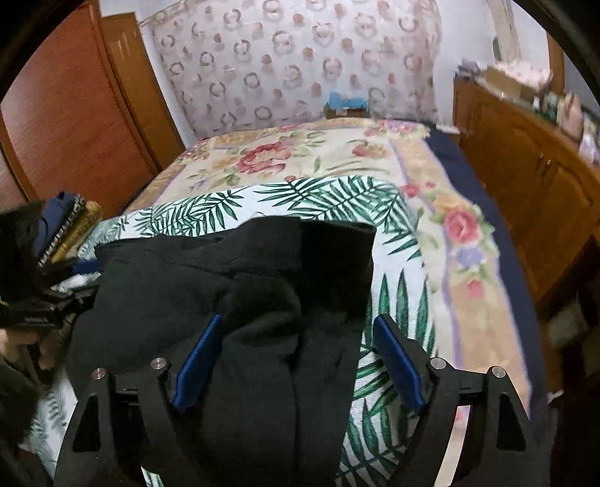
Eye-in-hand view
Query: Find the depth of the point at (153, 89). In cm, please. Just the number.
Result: 126.6
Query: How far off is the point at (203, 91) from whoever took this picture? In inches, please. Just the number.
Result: 58.1
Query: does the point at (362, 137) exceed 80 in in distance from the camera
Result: Nope
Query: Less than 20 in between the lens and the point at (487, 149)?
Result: Nope
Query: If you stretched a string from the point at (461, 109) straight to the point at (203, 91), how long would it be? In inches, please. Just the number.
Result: 79.8
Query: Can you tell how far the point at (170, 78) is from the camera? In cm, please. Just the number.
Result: 133.7
